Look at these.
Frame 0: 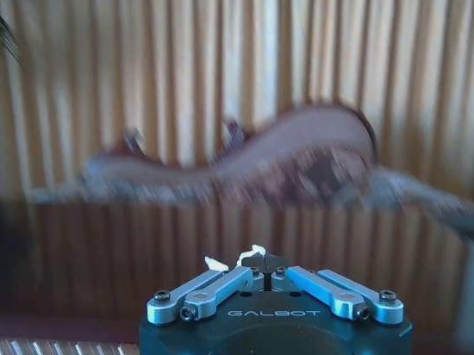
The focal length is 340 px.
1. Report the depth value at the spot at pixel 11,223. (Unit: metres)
0.60 m
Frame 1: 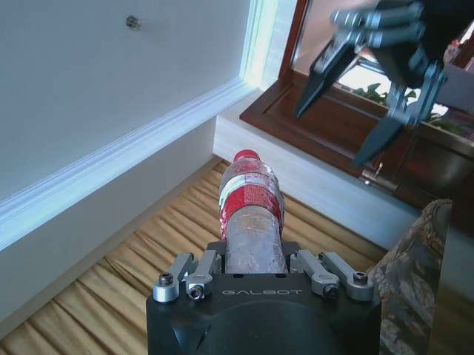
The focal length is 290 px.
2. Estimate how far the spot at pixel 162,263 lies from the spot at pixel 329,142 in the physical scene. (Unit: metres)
1.19 m
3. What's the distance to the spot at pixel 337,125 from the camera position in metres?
1.64 m
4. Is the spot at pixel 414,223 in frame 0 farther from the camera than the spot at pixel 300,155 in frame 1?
no
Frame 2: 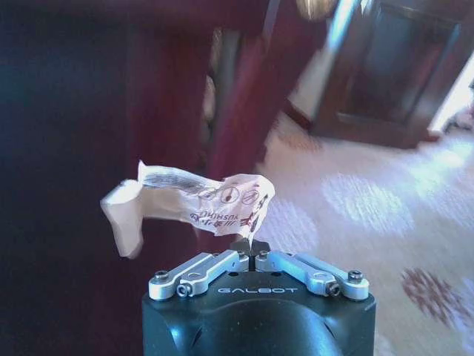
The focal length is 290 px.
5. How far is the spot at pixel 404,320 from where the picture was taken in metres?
0.83 m
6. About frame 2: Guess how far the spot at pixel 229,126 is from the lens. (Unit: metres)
0.36 m
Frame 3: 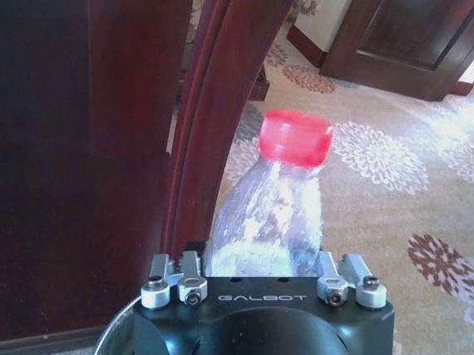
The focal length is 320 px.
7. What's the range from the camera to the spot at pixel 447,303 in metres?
0.84 m
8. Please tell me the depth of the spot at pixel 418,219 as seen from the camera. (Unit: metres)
1.06 m
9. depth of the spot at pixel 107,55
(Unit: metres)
0.62 m
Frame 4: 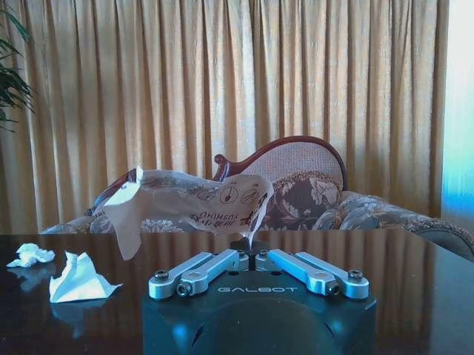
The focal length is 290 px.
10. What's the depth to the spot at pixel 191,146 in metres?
2.40 m
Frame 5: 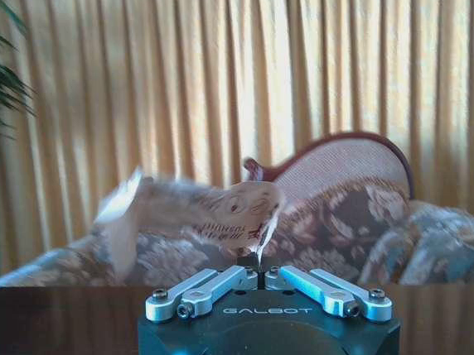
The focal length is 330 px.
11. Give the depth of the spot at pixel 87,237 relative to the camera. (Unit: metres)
1.73 m
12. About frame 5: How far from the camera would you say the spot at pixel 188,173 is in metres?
2.27 m
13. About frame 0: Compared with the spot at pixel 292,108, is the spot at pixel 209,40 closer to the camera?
no
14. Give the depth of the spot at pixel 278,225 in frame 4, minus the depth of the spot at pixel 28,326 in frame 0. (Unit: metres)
1.23 m
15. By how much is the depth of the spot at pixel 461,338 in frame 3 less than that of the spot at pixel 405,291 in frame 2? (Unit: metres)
0.16 m
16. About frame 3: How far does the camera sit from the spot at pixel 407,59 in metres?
1.79 m
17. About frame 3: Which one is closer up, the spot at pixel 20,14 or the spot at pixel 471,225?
the spot at pixel 20,14
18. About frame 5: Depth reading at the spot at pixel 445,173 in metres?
2.11 m
